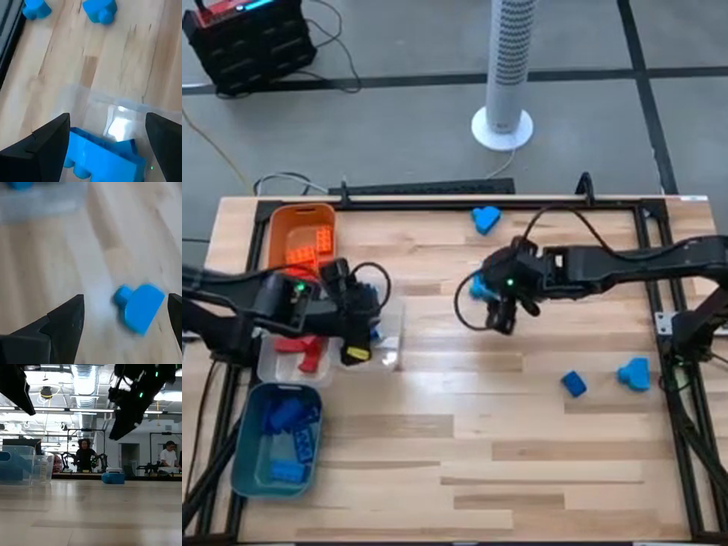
sensor-to-blue block at 139,306 distance ... 21 cm
estimated depth of the spot at pixel 35,299 ... 23 cm
the spot at pixel 28,281 to the blue block at 139,306 dist ... 15 cm
front-most of the spot at pixel 170,330, the spot at pixel 49,222 ... The spot at pixel 170,330
depth to the spot at pixel 28,281 ... 24 cm
measured depth of the spot at pixel 85,287 ... 24 cm
